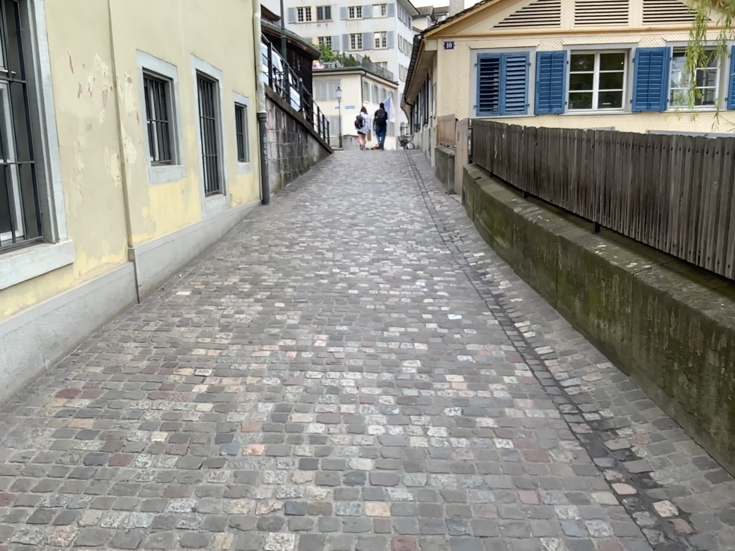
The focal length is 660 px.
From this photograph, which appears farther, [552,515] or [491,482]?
[491,482]

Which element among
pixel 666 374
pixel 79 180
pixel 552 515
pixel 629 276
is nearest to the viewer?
pixel 552 515

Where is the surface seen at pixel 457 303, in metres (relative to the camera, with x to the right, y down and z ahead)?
(0.68, 0.21, 4.97)

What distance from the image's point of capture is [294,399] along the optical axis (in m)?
3.34

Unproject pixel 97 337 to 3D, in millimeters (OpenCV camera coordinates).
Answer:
(-1691, 389, 4141)

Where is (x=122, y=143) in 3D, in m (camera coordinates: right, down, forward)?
(-1.83, -0.98, 4.91)

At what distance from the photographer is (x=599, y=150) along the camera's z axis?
4066 millimetres

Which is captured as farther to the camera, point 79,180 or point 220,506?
point 79,180

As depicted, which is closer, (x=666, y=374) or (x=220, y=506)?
(x=220, y=506)

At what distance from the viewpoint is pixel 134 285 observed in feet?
15.9

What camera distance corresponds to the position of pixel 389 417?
10.4ft

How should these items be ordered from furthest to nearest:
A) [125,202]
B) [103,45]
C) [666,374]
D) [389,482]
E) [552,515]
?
[125,202] > [103,45] > [666,374] > [389,482] > [552,515]

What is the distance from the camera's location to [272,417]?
314 cm

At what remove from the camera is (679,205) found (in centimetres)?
315

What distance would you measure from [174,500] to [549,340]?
2559 mm

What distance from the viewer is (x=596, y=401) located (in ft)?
10.8

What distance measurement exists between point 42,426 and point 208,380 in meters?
0.83

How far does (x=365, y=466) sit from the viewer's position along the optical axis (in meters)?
2.73

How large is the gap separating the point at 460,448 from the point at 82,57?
335cm

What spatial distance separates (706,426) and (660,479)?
0.33 metres

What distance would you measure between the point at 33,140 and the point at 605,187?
3379 mm

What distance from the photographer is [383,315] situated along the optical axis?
467 centimetres

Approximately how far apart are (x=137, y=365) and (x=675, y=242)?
2909 millimetres
